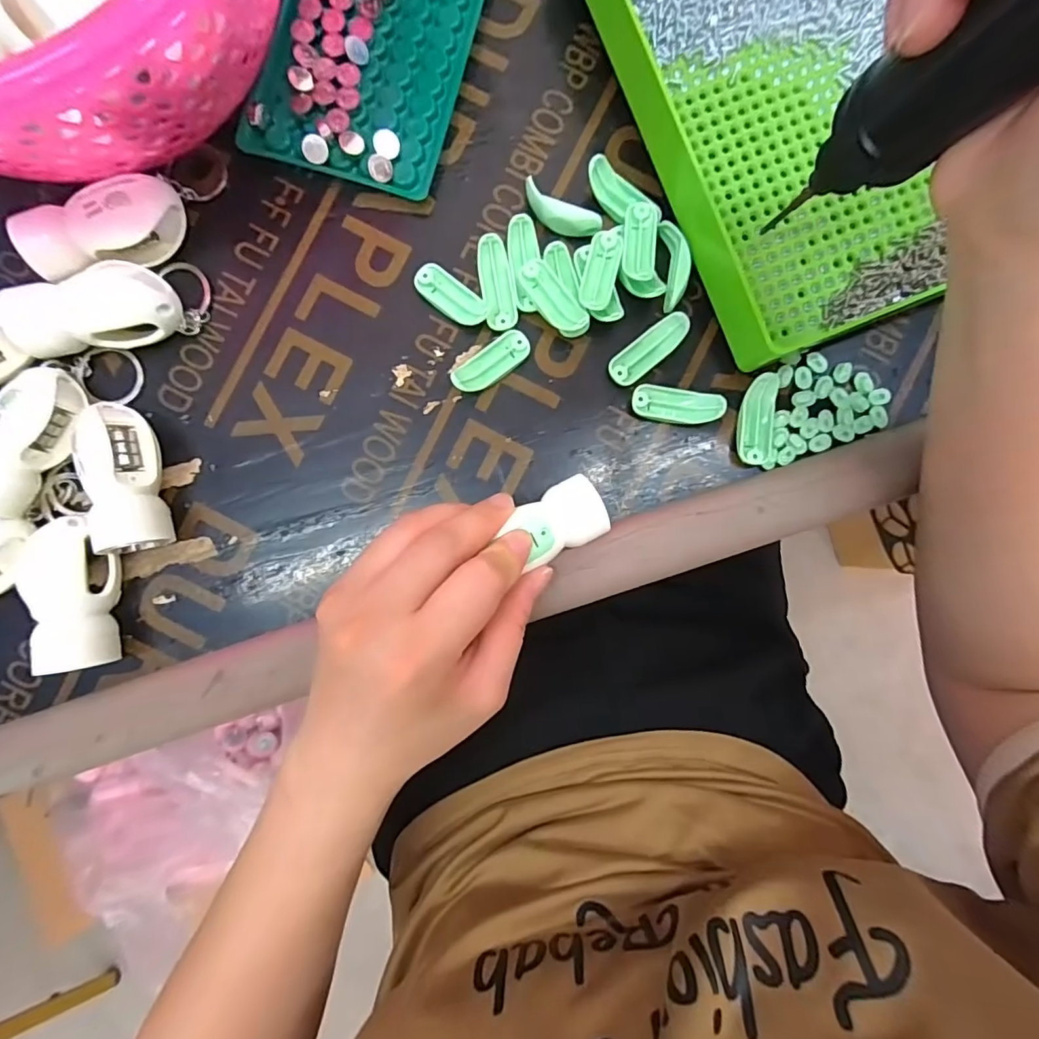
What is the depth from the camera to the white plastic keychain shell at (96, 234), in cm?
23.3
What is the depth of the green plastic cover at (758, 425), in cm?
24.4
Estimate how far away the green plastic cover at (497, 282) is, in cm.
24.3
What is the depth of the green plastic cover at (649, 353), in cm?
24.4
